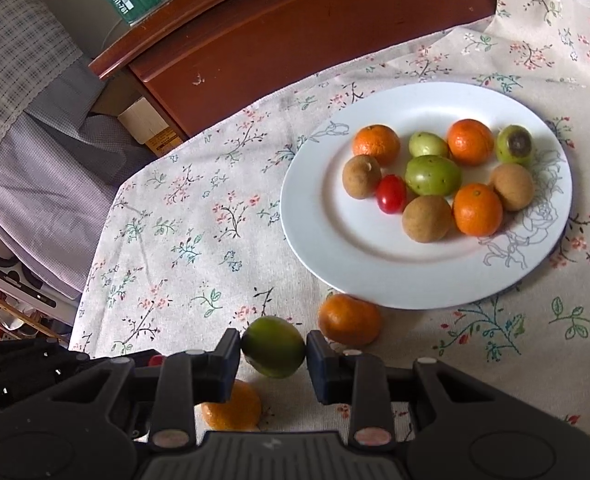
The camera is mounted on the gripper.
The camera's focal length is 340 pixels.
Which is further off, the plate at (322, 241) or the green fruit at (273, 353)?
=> The plate, it's more distant.
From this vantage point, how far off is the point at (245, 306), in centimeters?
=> The depth is 23.2 cm.
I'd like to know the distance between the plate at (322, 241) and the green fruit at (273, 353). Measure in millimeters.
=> roughly 97 mm
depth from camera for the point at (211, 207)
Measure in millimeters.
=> 319 mm.
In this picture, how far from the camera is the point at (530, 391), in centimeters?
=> Roughly 12.4 cm from the viewpoint.
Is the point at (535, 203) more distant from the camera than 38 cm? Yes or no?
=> No
